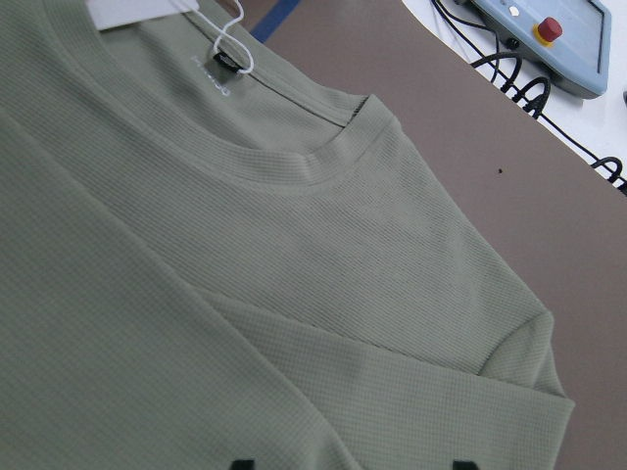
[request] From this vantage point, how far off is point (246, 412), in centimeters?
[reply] 19 cm or so.
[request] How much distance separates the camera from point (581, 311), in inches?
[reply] That's 12 in.
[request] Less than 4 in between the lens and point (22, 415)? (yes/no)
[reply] No
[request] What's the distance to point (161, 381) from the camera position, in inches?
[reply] It's 7 in away.
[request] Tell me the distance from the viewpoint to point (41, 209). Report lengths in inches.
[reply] Point (41, 209) sits about 7 in away.
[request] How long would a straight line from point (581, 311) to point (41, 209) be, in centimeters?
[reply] I'd say 33 cm.
